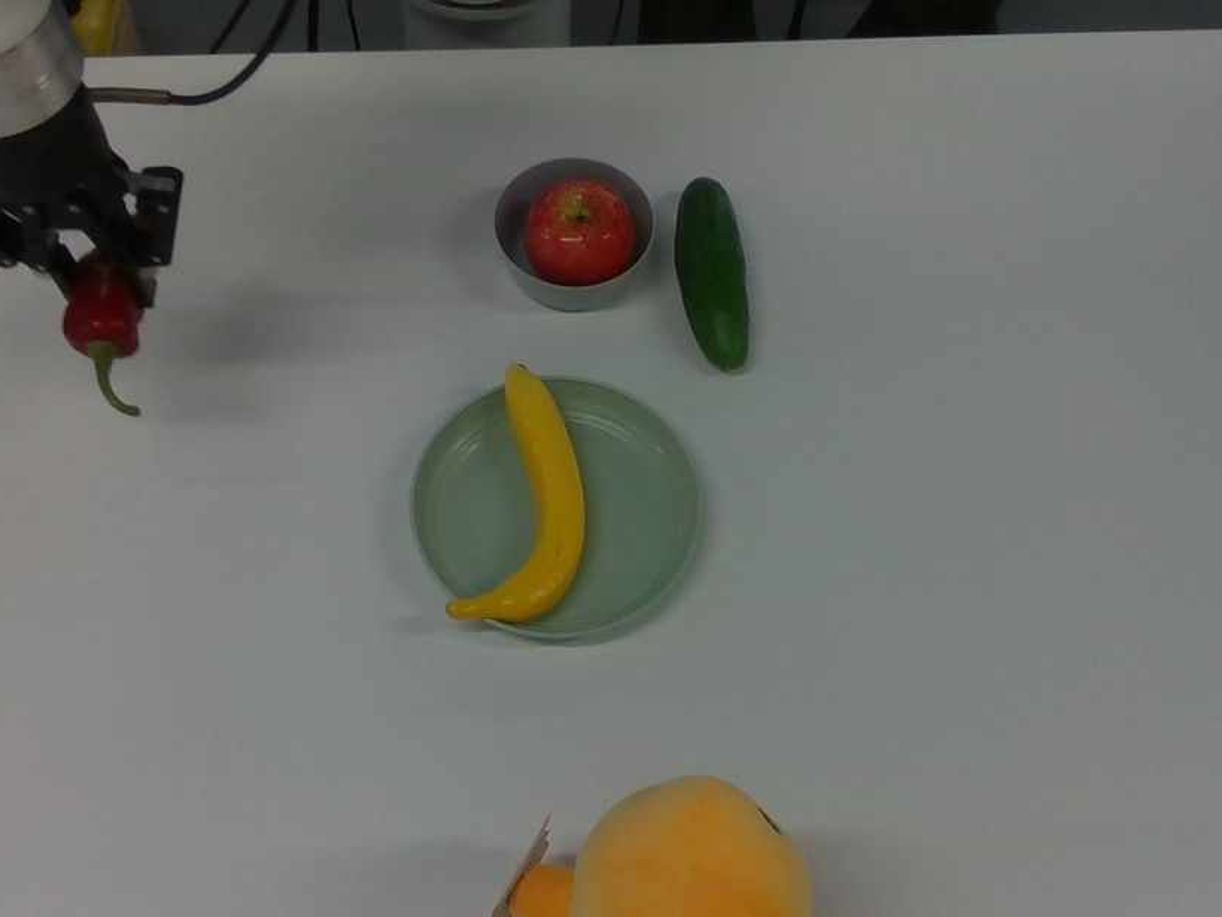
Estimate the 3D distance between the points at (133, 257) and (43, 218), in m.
0.05
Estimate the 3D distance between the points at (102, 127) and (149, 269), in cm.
11.3
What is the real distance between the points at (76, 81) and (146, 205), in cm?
9.8
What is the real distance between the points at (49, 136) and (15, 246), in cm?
13.2
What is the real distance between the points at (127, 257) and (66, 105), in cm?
12.0
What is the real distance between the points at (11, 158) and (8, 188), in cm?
2.4
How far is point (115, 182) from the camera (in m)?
0.73
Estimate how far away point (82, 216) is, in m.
0.74
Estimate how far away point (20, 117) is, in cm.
64.1
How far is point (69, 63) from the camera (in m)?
0.65
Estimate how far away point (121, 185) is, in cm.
73.1
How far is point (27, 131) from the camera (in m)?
0.67
